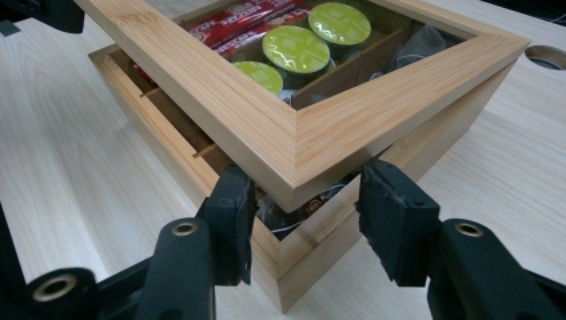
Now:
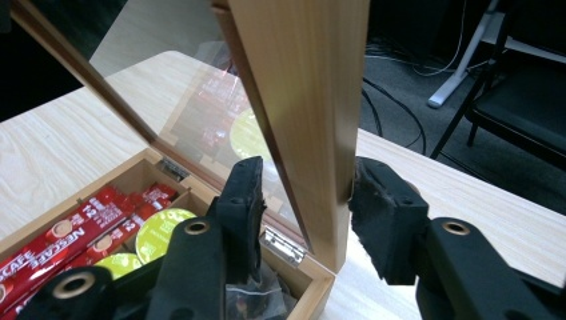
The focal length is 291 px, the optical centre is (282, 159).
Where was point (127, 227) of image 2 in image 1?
[296, 13]
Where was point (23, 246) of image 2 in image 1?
[206, 19]
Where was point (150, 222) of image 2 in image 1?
[319, 7]
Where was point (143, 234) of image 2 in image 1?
[314, 14]
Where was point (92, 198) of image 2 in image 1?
out of view
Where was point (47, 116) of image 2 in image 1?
out of view
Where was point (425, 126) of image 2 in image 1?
hidden
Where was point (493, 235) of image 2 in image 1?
out of view
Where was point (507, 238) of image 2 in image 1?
out of view
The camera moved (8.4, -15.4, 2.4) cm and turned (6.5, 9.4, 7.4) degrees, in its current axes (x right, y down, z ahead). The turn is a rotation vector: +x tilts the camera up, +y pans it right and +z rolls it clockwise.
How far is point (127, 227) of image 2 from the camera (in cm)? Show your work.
Match in image 1: (296, 13)
Lens distortion: small
Corrected for the turn = (296, 13) rotated by (-6.5, -9.4, -7.4) degrees = (232, 53)
Shift in y = 53 − 227 = -174 px
Pixels from centre = 53 − 159 = -106 px
Depth = (focal length × move down − pixels from centre × move ahead) ÷ shift = (291 × (-15.4) − (-106) × 2.4) ÷ (-174) = (-4481.4 − (-254.4)) ÷ (-174) = -4227 ÷ (-174) = 24.3 cm
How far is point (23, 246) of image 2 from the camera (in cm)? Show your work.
Match in image 1: (206, 19)
Lens distortion: small
Corrected for the turn = (206, 19) rotated by (-6.5, -9.4, -7.4) degrees = (141, 64)
Shift in y = 64 − 246 = -182 px
Pixels from centre = 64 − 159 = -95 px
Depth = (focal length × move down − pixels from centre × move ahead) ÷ shift = (291 × (-15.4) − (-95) × 2.4) ÷ (-182) = (-4481.4 − (-228)) ÷ (-182) = -4253.4 ÷ (-182) = 23.4 cm
